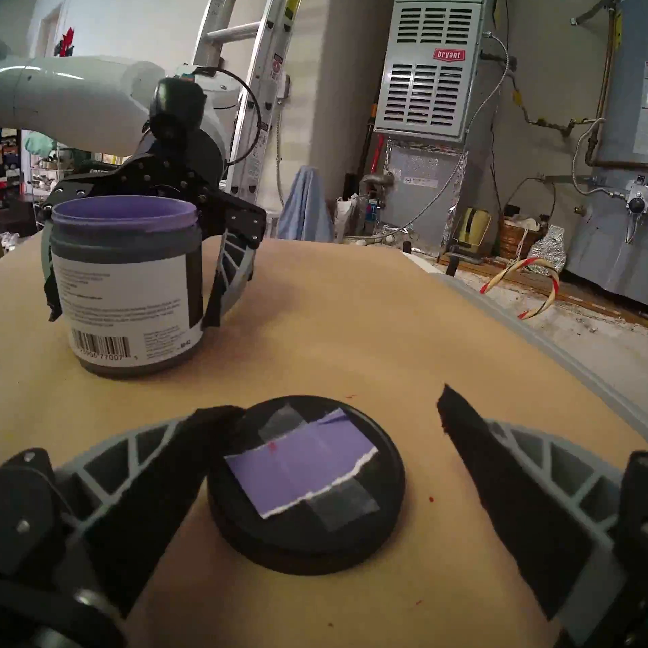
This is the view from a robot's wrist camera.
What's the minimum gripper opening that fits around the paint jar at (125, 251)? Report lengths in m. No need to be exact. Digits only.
0.07

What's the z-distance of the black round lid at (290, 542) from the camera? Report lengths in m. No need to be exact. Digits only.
0.09

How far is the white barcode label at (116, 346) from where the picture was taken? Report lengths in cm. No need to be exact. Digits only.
14

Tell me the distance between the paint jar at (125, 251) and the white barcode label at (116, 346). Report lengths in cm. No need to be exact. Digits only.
5

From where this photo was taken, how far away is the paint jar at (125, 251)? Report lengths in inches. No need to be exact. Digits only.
5

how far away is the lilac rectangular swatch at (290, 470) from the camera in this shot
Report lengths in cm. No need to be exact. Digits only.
11

